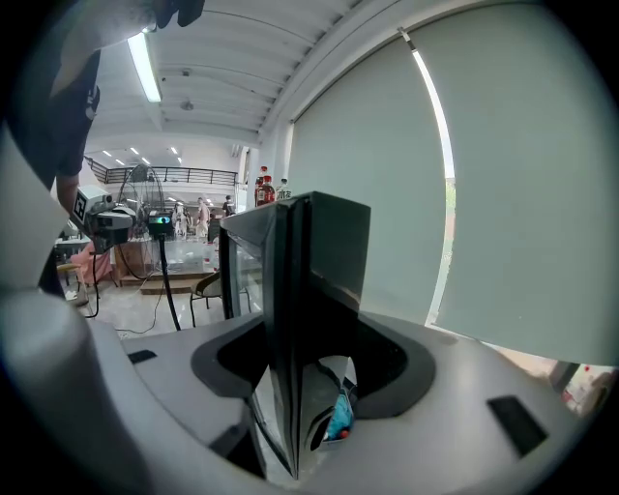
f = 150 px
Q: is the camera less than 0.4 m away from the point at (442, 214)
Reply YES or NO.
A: NO
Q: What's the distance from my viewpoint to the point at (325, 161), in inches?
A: about 48.9 in
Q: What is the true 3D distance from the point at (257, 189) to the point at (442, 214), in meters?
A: about 0.842 m
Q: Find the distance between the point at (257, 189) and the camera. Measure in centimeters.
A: about 58.5 cm
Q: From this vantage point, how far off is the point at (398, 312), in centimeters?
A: about 71.8 cm
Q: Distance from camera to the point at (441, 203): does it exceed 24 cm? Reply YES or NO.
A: YES
